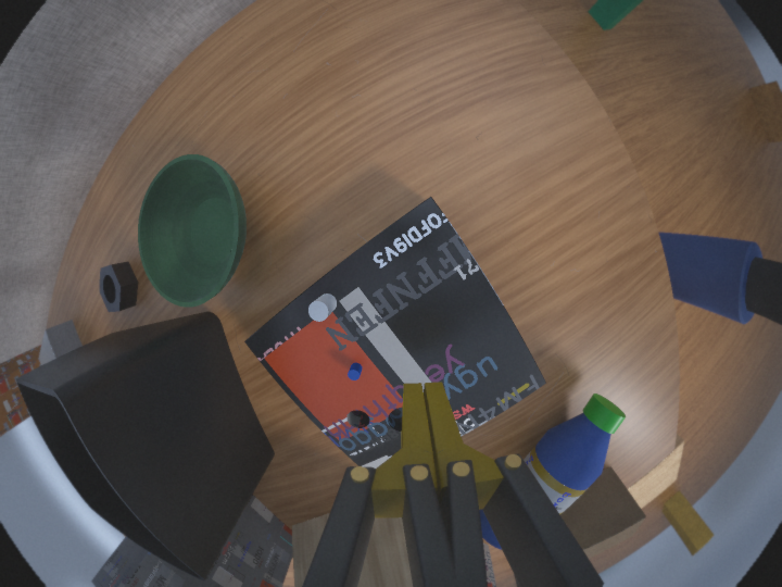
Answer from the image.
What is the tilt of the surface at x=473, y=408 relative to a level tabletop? approximately 0 deg
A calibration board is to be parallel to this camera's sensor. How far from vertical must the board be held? approximately 77 deg
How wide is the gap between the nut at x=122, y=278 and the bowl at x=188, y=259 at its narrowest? approximately 0.06m
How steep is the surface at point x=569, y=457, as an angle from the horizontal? approximately 58 deg
